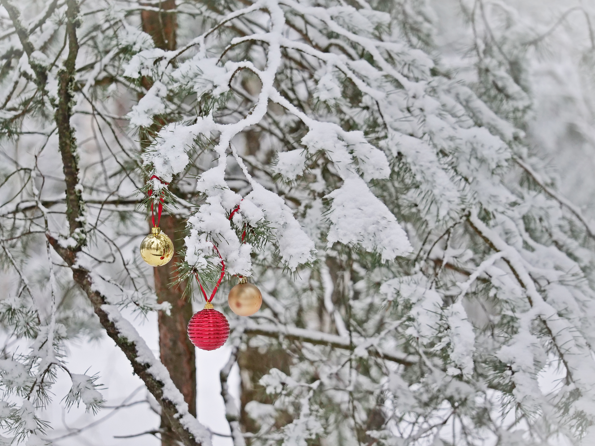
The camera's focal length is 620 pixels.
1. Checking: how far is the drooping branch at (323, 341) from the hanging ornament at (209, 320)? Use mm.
790 millimeters
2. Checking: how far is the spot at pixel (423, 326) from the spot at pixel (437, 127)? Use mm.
332 millimeters
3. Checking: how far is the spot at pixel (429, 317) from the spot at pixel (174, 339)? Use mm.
638 millimeters
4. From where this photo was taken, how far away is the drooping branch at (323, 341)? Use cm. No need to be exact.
159 centimeters
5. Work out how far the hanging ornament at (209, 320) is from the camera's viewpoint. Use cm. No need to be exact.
86 centimeters
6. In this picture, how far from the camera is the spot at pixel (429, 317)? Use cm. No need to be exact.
97 centimeters
